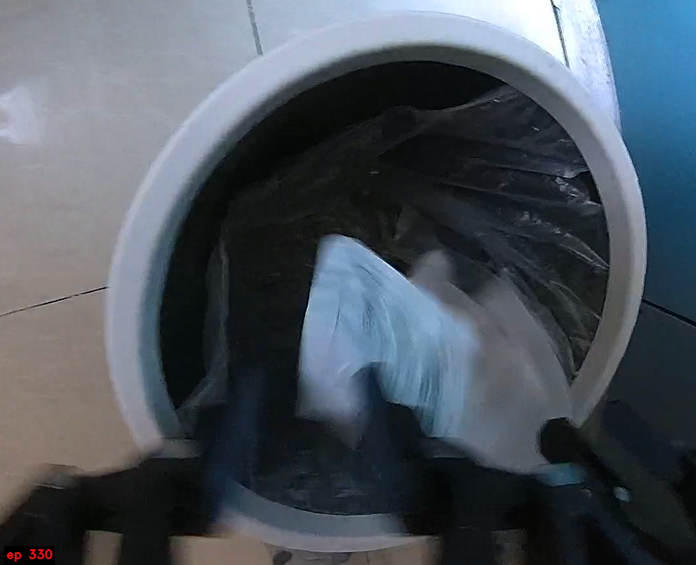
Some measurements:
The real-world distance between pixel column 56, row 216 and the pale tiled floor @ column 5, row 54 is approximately 20.7 cm.
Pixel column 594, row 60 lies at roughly 35.2 cm from the camera.
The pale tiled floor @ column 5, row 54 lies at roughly 24.8 cm from the camera.
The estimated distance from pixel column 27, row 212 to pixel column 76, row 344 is 15.6 cm.
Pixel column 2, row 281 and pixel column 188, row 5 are 36.4 cm apart.
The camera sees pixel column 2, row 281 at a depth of 31.3 cm.
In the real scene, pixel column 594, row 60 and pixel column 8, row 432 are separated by 88.5 cm, point to point.
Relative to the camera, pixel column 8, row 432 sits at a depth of 34.9 cm.
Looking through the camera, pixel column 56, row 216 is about 31.8 cm away.
